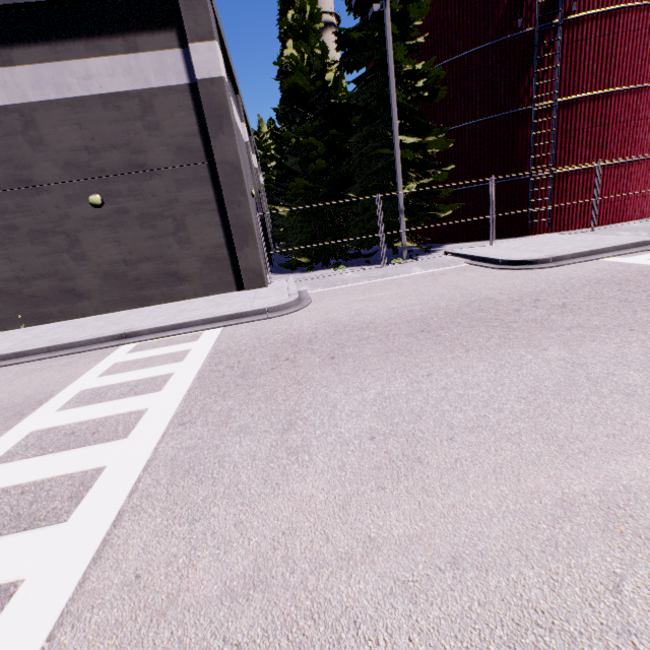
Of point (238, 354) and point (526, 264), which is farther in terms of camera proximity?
point (526, 264)

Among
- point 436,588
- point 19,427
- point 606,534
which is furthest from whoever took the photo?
point 19,427

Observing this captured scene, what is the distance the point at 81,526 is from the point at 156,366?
14.5 feet

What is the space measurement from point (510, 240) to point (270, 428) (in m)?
16.1

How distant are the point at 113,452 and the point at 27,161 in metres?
12.7

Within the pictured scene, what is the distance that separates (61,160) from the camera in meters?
11.5

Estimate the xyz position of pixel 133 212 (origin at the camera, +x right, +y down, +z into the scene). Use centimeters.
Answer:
(-724, -425, 1230)

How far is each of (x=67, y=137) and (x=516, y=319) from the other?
49.9 feet

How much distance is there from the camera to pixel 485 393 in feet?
14.4

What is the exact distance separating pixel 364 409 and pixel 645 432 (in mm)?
2967

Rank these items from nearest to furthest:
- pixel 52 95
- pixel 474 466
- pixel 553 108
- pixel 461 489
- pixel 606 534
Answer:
pixel 606 534
pixel 461 489
pixel 474 466
pixel 52 95
pixel 553 108

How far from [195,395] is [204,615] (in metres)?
3.69

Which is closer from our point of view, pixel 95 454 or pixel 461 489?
pixel 461 489

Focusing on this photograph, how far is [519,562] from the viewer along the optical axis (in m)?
2.34

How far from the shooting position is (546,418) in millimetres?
3732

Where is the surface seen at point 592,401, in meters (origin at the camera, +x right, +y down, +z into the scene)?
(3.21, 0.92, 3.90)

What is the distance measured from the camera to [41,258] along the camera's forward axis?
12320mm

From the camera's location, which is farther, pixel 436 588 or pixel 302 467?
pixel 302 467

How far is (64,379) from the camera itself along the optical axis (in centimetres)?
739

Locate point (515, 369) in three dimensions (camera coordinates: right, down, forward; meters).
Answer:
(2.86, 0.66, 4.88)

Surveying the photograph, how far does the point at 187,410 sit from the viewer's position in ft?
16.9

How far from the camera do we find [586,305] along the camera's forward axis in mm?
6918

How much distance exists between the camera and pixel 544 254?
1135 centimetres
